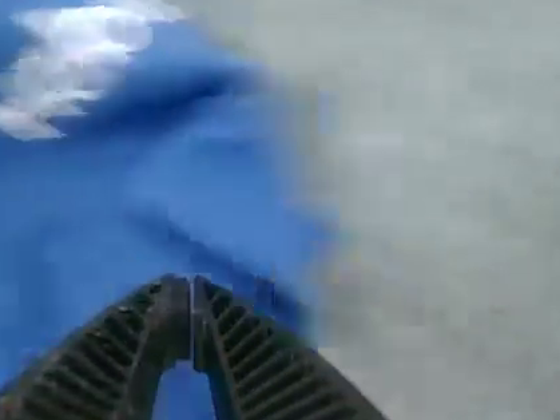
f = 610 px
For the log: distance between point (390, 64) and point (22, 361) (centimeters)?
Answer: 15.3
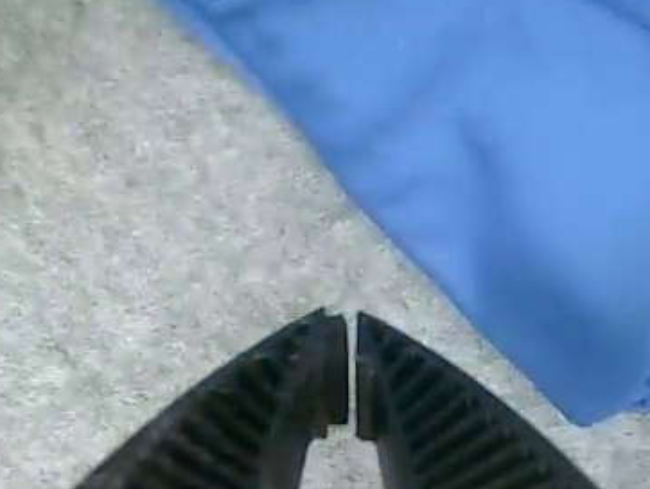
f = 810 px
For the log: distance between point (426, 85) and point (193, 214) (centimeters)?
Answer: 6.6
